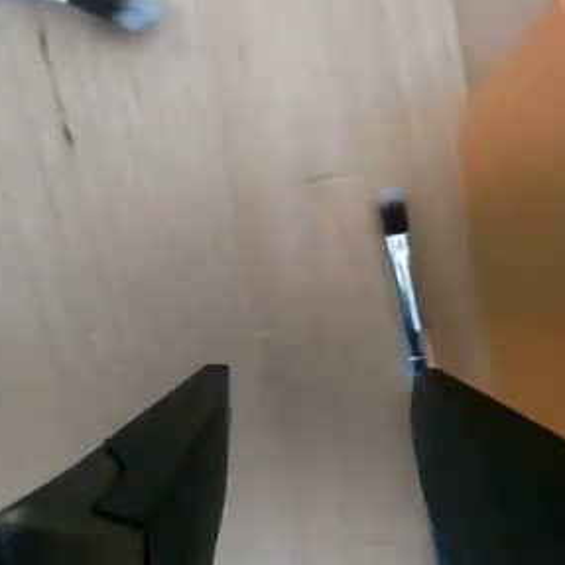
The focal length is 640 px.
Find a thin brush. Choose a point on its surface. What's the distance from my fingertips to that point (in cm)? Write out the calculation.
Where the fingertips would meet: pixel (328, 393), depth ≈ 10.9 cm
Thin brush: pixel (394, 219), depth ≈ 10.3 cm
Forward = object depth - fingertip depth = 10.3 - 10.9 = -0.6 cm
Right of the fingertips ≈ 1.0 cm
Down from the fingertips ≈ -2.9 cm
Straight-line distance = √(forward² + right² + down²) = √((-0.6)² + 1.0² + (-2.9)²) = 3.1 cm
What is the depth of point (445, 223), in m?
0.104
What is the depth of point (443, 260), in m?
0.104
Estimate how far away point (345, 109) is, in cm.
10.1
